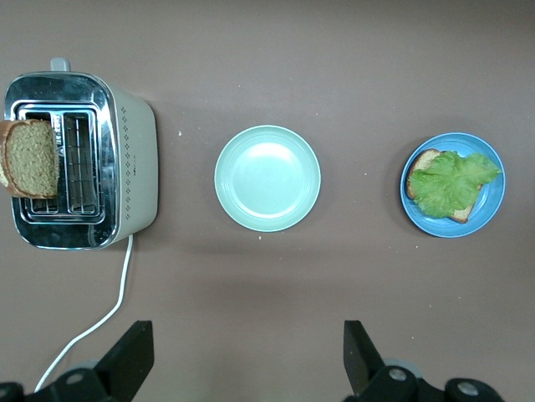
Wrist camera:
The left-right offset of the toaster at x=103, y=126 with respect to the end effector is 220 millimetres to the left.
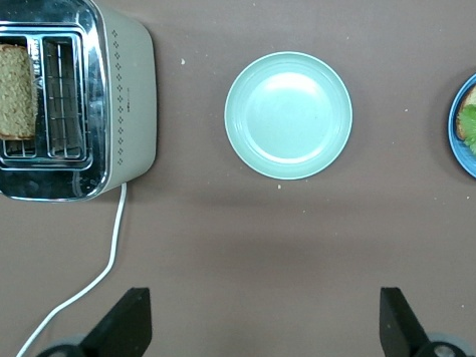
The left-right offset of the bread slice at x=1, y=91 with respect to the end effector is 313 millimetres to the left.
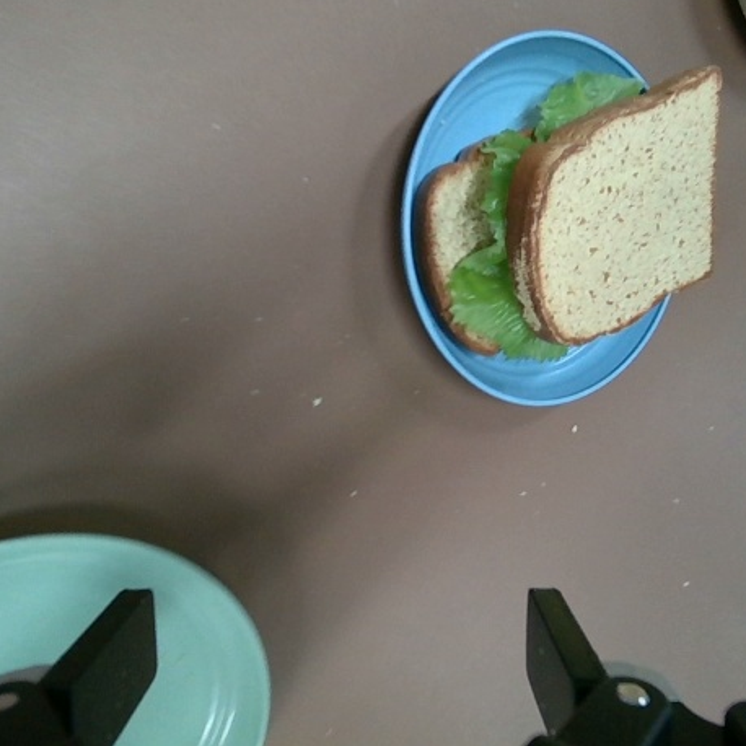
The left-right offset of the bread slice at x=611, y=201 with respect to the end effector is 119 millimetres to the right.
